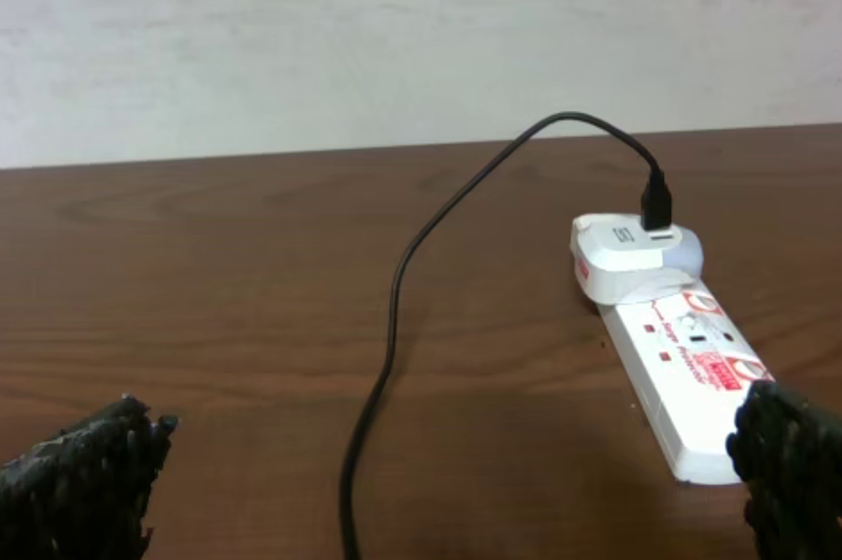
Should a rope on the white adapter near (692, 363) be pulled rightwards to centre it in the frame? no
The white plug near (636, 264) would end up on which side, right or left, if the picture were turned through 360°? right
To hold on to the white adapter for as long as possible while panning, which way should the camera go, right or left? right
